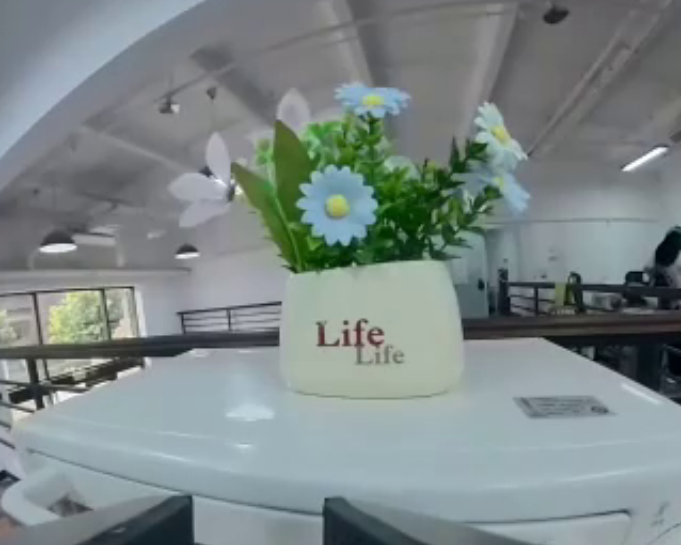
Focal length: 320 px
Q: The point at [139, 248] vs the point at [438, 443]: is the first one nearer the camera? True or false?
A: false
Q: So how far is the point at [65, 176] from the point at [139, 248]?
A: about 1.81 m
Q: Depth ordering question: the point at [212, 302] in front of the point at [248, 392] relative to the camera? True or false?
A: false
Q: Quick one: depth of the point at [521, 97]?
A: about 4.18 m
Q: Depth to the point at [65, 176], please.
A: about 3.75 m
